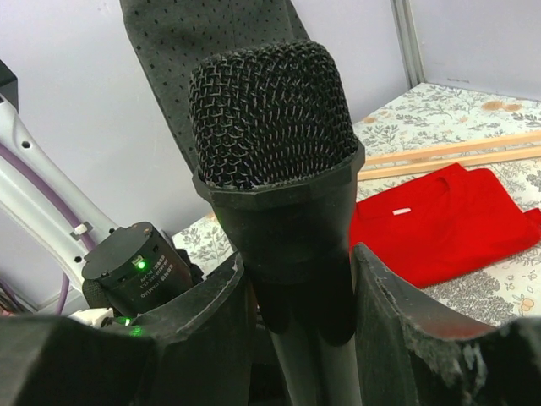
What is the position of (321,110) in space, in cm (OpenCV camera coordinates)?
(1.3, -2.3, 9.1)

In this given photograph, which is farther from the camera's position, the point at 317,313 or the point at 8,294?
the point at 8,294

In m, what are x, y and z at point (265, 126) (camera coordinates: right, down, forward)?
(-0.001, -0.019, 0.090)

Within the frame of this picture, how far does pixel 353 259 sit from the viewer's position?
0.126m

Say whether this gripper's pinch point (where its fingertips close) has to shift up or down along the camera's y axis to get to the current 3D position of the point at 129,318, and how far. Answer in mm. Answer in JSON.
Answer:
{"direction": "down", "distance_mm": 59}

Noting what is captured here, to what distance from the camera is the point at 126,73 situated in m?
0.677

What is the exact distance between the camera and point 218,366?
8.0 cm

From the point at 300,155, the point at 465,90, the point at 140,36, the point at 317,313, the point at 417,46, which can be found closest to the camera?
the point at 300,155

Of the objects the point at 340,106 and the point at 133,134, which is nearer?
the point at 340,106

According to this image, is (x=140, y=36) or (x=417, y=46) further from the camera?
(x=417, y=46)

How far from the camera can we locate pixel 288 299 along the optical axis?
0.364 feet

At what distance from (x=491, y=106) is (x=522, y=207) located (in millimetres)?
306

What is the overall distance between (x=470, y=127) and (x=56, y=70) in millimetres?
730

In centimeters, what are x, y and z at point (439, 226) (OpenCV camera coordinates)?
(22.5, 3.1, 46.6)

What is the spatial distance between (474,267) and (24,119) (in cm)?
72.4

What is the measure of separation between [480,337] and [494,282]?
0.435 meters

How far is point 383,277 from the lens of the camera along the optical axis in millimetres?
99

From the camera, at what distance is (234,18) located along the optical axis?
53.4 centimetres

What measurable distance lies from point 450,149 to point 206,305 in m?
0.570

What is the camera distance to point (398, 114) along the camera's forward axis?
801 millimetres

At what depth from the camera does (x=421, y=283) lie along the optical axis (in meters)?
0.426

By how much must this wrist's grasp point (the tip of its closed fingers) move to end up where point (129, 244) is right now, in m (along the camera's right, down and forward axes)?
(-0.111, 0.009, 0.115)

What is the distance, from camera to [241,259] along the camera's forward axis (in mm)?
122

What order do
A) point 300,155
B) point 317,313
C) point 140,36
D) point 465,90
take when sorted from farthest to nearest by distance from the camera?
1. point 465,90
2. point 140,36
3. point 317,313
4. point 300,155

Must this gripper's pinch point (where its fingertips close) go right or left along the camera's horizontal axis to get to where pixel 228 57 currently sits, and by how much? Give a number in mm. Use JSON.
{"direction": "left", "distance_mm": 24}

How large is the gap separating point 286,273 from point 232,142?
40 mm

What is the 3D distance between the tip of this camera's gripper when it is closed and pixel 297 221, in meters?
0.057
